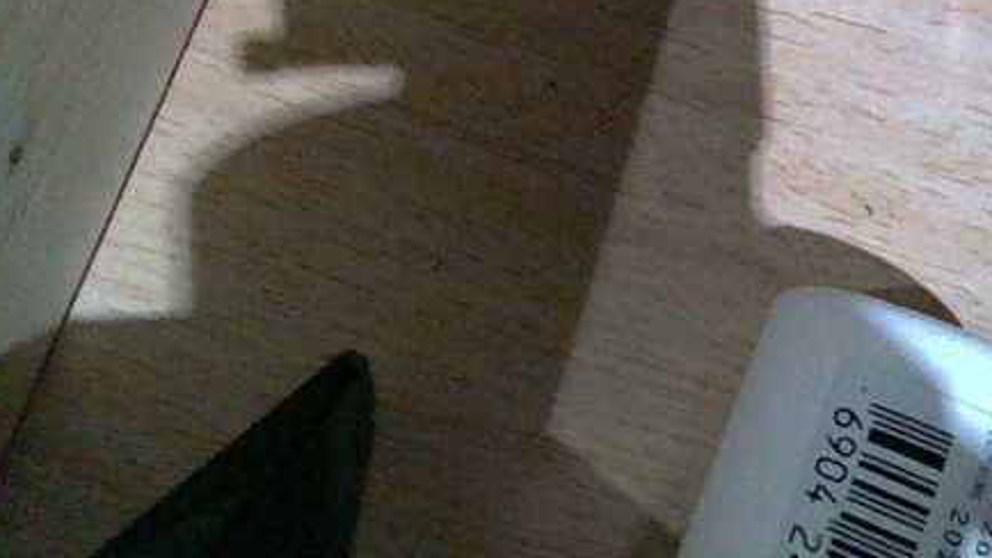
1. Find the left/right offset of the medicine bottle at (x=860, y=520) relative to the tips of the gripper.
0.5 in right.
